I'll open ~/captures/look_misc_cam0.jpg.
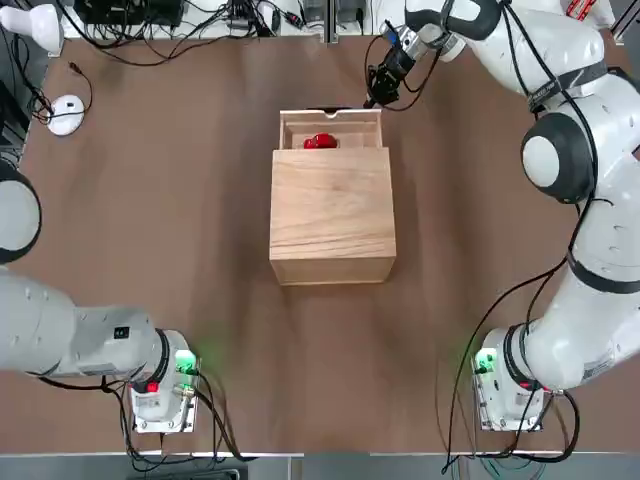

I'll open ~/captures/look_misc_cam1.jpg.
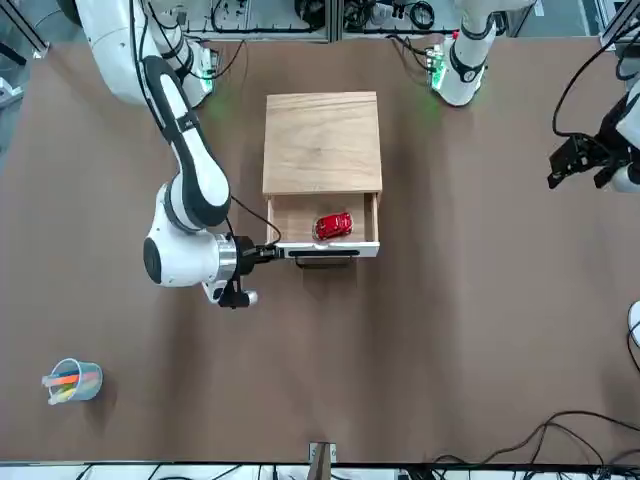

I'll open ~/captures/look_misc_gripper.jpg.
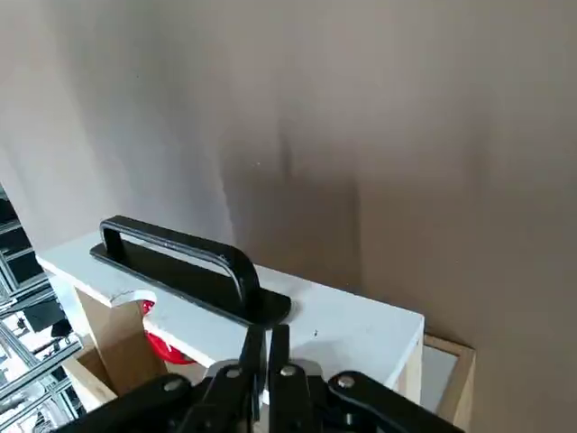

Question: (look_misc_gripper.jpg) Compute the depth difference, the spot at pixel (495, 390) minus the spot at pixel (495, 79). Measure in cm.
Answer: 8.7

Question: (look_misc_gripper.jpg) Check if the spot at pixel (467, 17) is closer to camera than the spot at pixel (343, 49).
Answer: yes

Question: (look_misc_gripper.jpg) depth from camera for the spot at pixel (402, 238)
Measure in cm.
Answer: 29.5

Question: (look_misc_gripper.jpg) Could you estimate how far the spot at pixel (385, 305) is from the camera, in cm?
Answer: 18.5

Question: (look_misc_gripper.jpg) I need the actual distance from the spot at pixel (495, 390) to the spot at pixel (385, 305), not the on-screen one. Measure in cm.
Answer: 19.8

